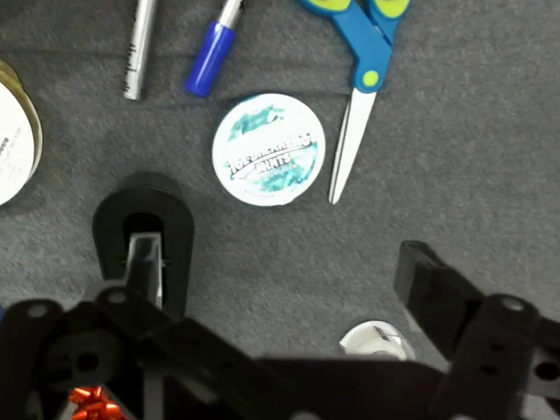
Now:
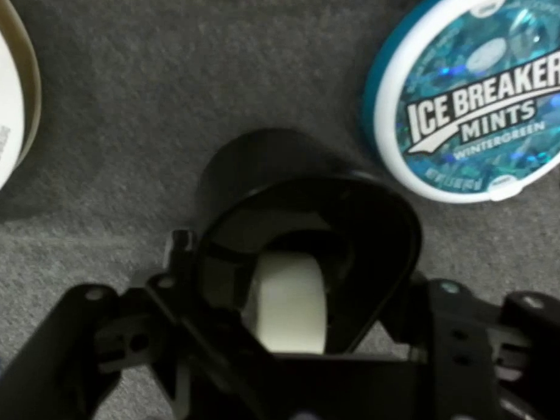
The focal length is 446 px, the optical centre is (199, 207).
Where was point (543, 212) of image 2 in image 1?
[321, 215]
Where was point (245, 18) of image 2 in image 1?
[147, 110]
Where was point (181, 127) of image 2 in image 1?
[116, 163]
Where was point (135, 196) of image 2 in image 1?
[91, 202]
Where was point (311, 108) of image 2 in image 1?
[185, 155]
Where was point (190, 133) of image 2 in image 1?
[121, 166]
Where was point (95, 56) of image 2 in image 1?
[71, 126]
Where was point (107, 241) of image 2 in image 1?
[74, 229]
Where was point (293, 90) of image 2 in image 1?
[175, 145]
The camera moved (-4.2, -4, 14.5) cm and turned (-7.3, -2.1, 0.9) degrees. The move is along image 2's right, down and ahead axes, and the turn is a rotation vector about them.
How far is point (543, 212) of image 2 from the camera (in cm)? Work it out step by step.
Same point in image 1: (321, 215)
Lens distortion: small
With the camera's turn undone = (321, 215) rotated by (7.3, 2.1, -0.9) degrees = (339, 156)
Disparity in x = 339 − 543 = -204 px
Pixels from centre = 339 − 199 = 140 px
Depth = (focal length × move right − pixels from centre × move ahead) / disparity = (446 × (-4.2) − 140 × 14.5) / (-204) = (-1873.2 − 2030) / (-204) = -3903.2 / (-204) = 19.1 cm
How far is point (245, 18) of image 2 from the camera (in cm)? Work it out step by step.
Same point in image 1: (147, 110)
Lens distortion: small
With the camera's turn undone = (147, 110) rotated by (7.3, 2.1, -0.9) degrees = (160, 50)
Disparity in x = 160 − 245 = -85 px
Pixels from centre = 160 − 199 = -39 px
Depth = (focal length × move right − pixels from centre × move ahead) / disparity = (446 × (-4.2) − (-39) × 14.5) / (-85) = (-1873.2 − (-565.5)) / (-85) = -1307.7 / (-85) = 15.4 cm
